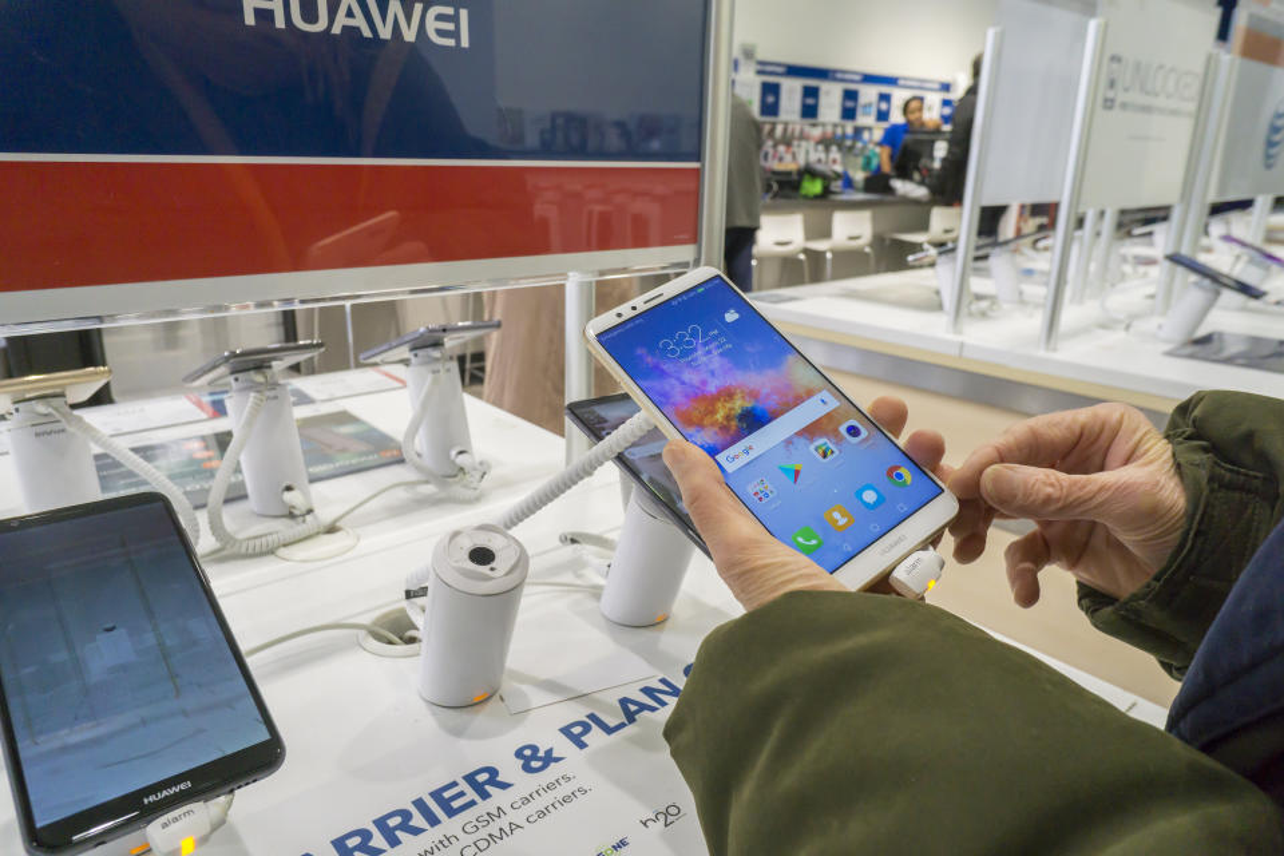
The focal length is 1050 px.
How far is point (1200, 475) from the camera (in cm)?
48.0
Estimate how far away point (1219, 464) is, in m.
0.481
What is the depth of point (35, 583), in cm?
43.8
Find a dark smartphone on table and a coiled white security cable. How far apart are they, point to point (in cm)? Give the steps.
Dark smartphone on table: at (637, 456), depth ≈ 51.6 cm
Coiled white security cable: at (538, 503), depth ≈ 52.6 cm
Gap across the image ≈ 5.5 cm
Depth gap = 52.6 - 51.6 = 1.0 cm
Distance = √(gap across the image² + depth gap²) = √(5.5² + 1.0²) = 5.6 cm
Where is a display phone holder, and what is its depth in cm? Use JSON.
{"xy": [470, 614], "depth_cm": 46.7}
